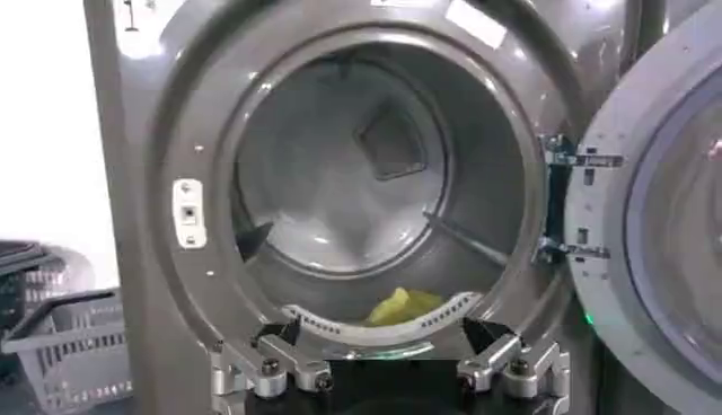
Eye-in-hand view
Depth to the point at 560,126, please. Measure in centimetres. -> 22 cm.
